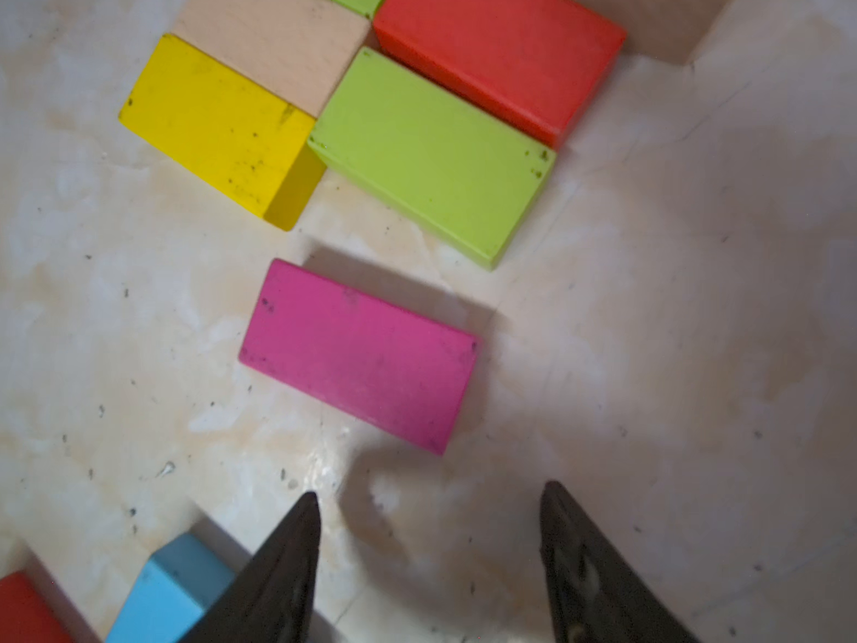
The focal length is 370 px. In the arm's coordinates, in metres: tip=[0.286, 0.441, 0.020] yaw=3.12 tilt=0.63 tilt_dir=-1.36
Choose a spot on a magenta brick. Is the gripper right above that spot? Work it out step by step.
Magenta brick: at (357, 354)
Going straight down, the gripper lands at: (428, 508)
Gap right in the picture ≈ -0.016 m
Gap up in the picture ≈ 0.039 m
Picture right, in the arm's axes = (cos(yaw), sin(yaw)) = (cos(3.12), sin(3.12)) = (-1.000, 0.022)
Picture up, in the arm's axes = (-sin(yaw), cos(yaw)) = (-0.022, -1.000)
Move = gap right × picture right + gap up × picture up = -0.016 × (-1.000, 0.022) + 0.039 × (-0.022, -1.000) = (0.015, -0.039) m
Target = tip + move = (0.286, 0.441) + (0.015, -0.039) = (0.301, 0.402) m
Length of the move = √(0.015² + (-0.039)²) = 0.042 m
Lined up (within 0.02 m)? 0.042 ≥ 0.02, so no
